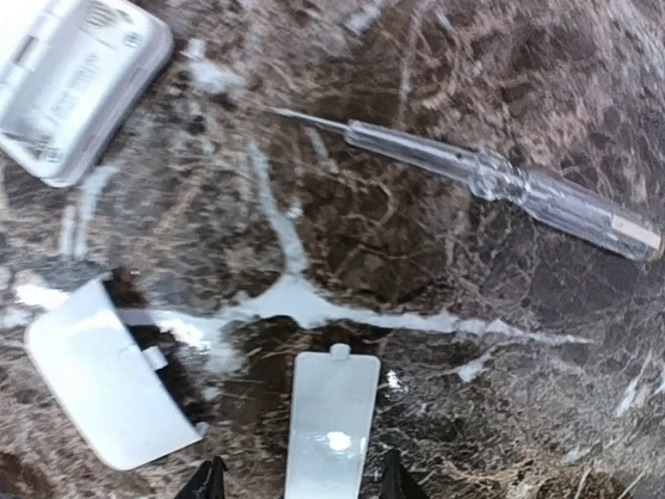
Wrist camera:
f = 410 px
Operator: Say someone nudges the screwdriver @ [554, 201] straight away from the middle of the picture. Would it slide left or right?
Robot: Right.
Operator: Is the screwdriver @ [554, 201]'s pixel x-coordinate less than half the image width?
Robot: No.
